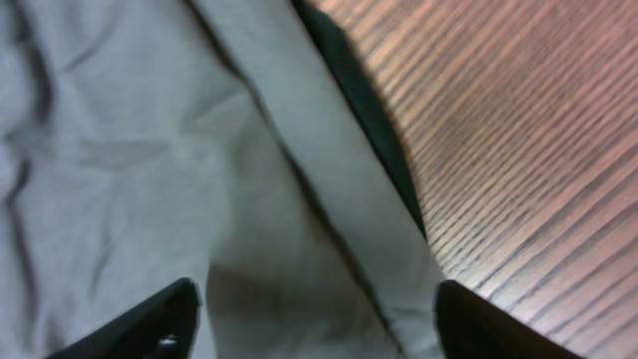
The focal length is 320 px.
The camera's distance to point [615, 314] comes out to 122 millimetres.
The camera's distance to point [502, 267] comes out to 126 millimetres.
The camera's distance to point [105, 238] comes out to 117 millimetres.
The camera's distance to point [244, 280] comes out to 111 millimetres.
The camera's distance to point [426, 163] comes out to 124 millimetres.
